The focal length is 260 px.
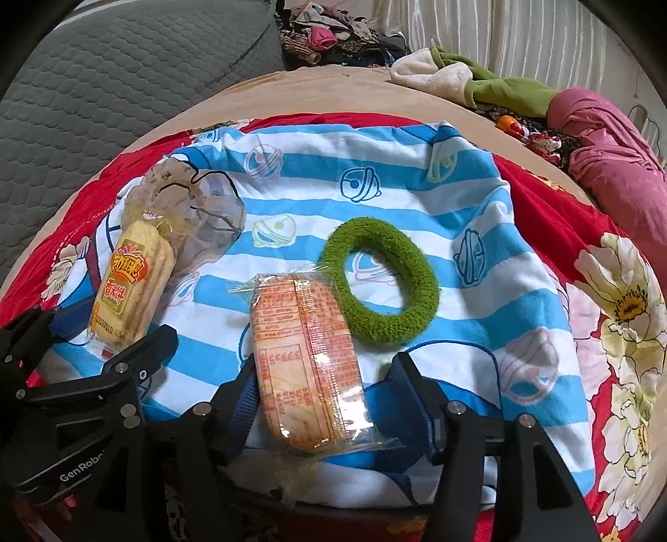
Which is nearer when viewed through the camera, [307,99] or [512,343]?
[512,343]

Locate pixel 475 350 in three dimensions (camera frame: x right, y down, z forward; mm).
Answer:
(82, 33, 126)

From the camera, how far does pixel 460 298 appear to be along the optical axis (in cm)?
14.8

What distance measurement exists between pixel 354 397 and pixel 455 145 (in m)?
0.179

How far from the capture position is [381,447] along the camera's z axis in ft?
0.322

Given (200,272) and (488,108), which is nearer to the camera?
(200,272)

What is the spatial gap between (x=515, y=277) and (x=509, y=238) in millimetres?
24

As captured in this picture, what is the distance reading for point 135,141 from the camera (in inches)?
18.43

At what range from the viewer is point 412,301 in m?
0.130

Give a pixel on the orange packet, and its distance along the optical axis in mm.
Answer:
(306, 358), 97 mm

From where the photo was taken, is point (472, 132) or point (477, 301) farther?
point (472, 132)

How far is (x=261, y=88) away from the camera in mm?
599

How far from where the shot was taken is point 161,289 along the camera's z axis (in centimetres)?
13.1

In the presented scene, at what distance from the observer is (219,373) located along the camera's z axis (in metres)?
0.128

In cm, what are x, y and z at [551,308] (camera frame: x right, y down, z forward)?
(10.8, 0.8, 9.1)

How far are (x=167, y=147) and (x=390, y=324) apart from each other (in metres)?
0.440

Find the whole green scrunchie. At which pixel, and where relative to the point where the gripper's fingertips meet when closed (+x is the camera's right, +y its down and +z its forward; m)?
(382,284), offset (0.030, -0.041, 0.025)

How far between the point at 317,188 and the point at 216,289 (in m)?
0.119

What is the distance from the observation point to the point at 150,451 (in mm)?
51
